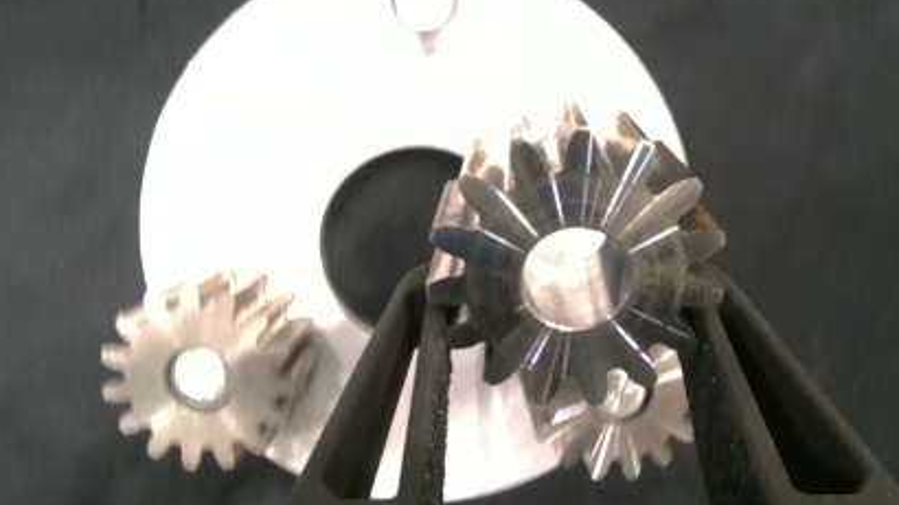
In reality, the small gear at pixel (213, 356) is 44 millimeters wide.
Looking through the camera, the white disc is about 168 millimeters away.
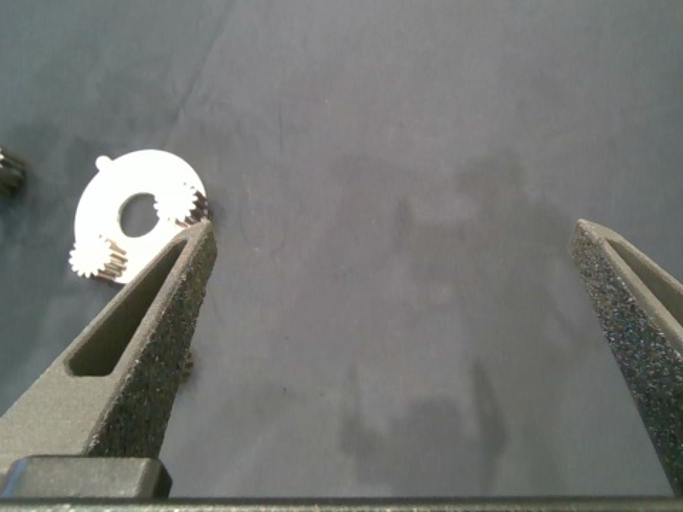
Looking through the camera, the small gear at pixel (96, 255) is about 423 millimeters away.
